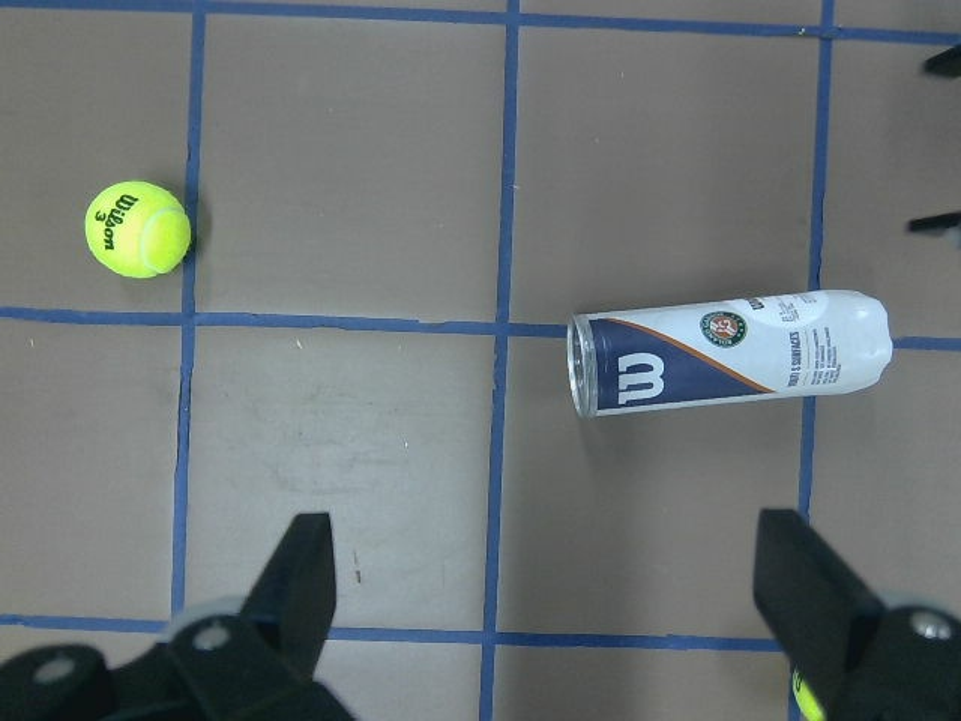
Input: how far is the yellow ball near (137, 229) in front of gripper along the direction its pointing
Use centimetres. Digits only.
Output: 33.0
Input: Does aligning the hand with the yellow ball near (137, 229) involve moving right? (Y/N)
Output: N
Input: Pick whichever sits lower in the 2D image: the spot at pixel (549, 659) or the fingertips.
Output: the spot at pixel (549, 659)
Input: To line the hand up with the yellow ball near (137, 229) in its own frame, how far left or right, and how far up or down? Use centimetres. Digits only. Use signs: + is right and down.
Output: -26.0, -5.9
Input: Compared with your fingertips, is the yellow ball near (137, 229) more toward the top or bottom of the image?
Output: top
